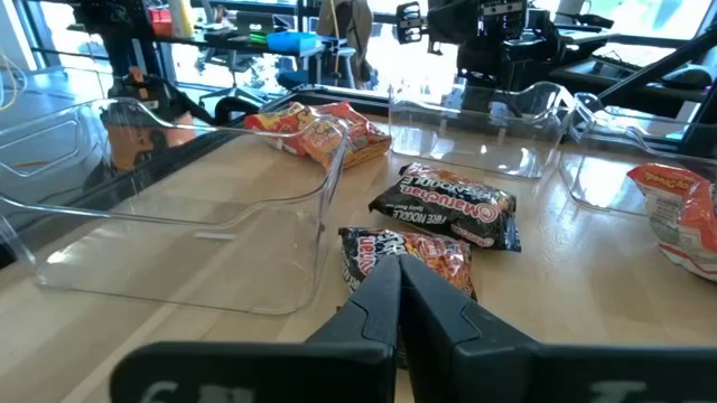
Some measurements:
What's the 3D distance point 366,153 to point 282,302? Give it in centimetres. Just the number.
28.7
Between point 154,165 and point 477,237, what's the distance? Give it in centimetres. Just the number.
39.2
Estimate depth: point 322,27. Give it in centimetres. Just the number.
292.7
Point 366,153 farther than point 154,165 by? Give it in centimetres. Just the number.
7.2
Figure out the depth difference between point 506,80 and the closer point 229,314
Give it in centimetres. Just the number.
33.8
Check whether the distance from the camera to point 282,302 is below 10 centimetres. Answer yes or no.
no
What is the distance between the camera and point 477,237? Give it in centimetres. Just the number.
34.8
